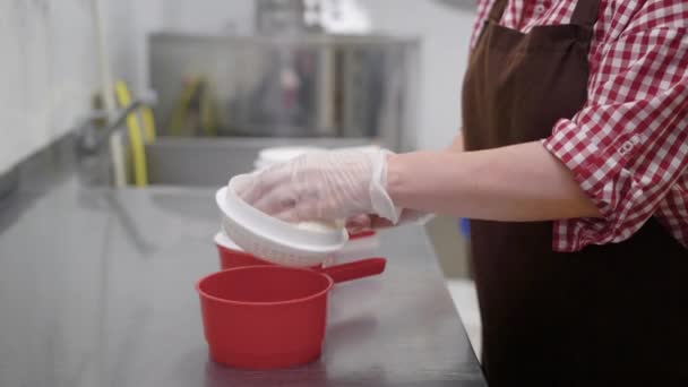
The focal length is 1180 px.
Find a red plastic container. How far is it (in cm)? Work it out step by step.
Position in the image: (271, 312)
Opposite edges: (205, 335), (384, 269)
Apparent span = sqrt((384 - 205)^2 + (335 - 269)^2) = 191 px
True span ≈ 22.6 cm
Depth = focal length * true span / apparent span = 1180 * 22.6 / 191 = 139.6 cm
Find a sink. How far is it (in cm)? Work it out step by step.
Position in the image: (216, 157)
Opposite edges: (148, 166), (368, 139)
Apparent span = sqrt((368 - 148)^2 + (166 - 139)^2) = 222 px
True span ≈ 48.6 cm
Depth = focal length * true span / apparent span = 1180 * 48.6 / 222 = 258.3 cm
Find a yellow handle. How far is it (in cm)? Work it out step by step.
Position in the image: (134, 136)
Opposite edges: (120, 80), (145, 186)
Apparent span = sqrt((145 - 120)^2 + (186 - 80)^2) = 109 px
True span ≈ 23.1 cm
Depth = focal length * true span / apparent span = 1180 * 23.1 / 109 = 250.1 cm
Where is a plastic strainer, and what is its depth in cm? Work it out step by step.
Position in the image: (274, 233)
Opposite edges: (217, 205), (329, 256)
Apparent span = sqrt((329 - 217)^2 + (256 - 205)^2) = 123 px
True span ≈ 14.6 cm
Depth = focal length * true span / apparent span = 1180 * 14.6 / 123 = 140.1 cm
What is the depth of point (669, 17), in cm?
134.9
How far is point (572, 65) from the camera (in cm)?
151.9
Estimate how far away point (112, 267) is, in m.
1.772
